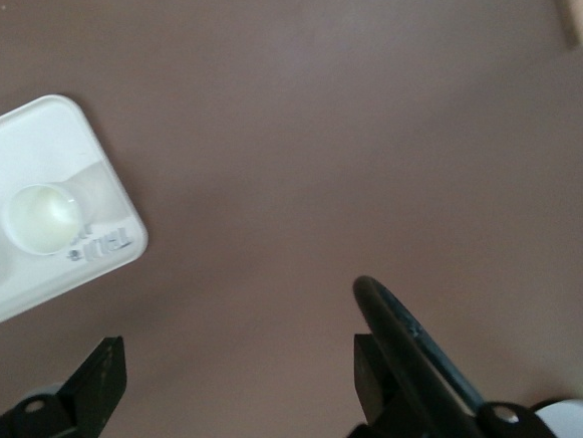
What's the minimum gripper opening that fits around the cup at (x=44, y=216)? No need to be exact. 10cm
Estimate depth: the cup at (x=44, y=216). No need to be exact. 47cm
